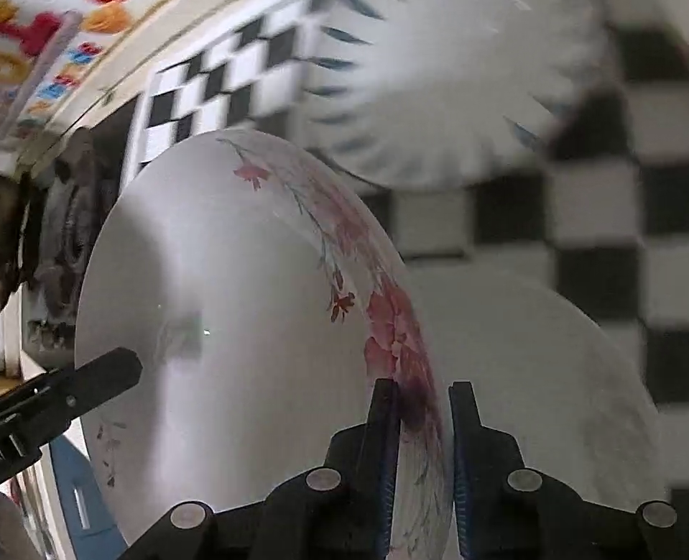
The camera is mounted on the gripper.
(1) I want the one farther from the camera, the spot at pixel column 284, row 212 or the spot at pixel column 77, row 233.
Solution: The spot at pixel column 77, row 233.
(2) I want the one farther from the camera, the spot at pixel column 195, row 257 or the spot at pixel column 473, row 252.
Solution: The spot at pixel column 473, row 252.
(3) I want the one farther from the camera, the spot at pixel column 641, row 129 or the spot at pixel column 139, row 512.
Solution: The spot at pixel column 139, row 512.
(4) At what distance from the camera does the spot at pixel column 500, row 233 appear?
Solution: 21.6 cm.
